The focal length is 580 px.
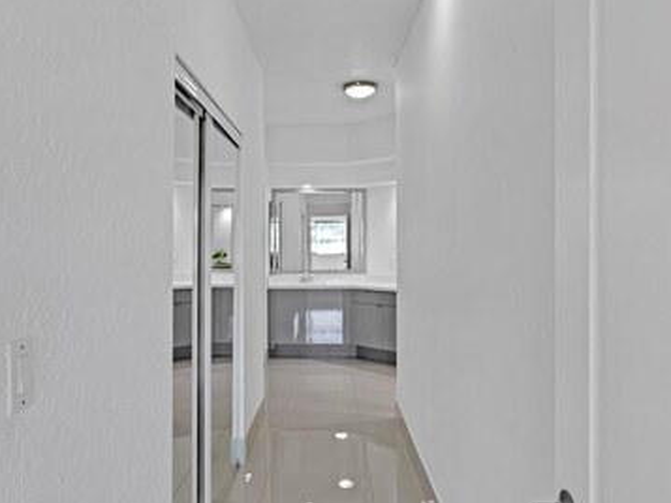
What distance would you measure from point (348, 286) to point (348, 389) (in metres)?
1.59

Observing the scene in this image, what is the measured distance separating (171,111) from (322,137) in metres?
4.99

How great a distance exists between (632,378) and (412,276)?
3081mm

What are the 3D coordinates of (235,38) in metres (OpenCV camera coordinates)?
(-0.59, -1.25, 3.37)

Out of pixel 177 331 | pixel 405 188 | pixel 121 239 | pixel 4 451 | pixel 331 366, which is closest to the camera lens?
pixel 4 451

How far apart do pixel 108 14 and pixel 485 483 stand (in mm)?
1851

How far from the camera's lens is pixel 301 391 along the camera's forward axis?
5.28 meters

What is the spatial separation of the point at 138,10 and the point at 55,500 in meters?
1.28

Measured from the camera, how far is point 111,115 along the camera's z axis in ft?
4.77

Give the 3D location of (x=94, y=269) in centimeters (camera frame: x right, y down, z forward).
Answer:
(-58, 4, 137)

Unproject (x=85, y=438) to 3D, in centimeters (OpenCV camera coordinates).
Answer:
(-57, 43, 132)

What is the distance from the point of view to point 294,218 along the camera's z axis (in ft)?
23.7

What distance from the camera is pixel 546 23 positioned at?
1442 millimetres

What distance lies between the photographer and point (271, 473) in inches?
134

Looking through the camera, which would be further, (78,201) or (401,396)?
(401,396)

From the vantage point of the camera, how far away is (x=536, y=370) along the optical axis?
5.07ft

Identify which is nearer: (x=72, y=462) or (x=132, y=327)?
(x=72, y=462)

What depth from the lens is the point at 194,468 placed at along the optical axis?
259 cm

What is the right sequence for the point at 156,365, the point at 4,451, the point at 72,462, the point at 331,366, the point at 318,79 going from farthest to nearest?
the point at 331,366
the point at 318,79
the point at 156,365
the point at 72,462
the point at 4,451

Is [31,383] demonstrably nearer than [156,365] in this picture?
Yes

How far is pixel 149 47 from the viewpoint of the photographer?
1730 mm

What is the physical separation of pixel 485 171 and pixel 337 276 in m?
5.27

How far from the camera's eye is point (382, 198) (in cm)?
707
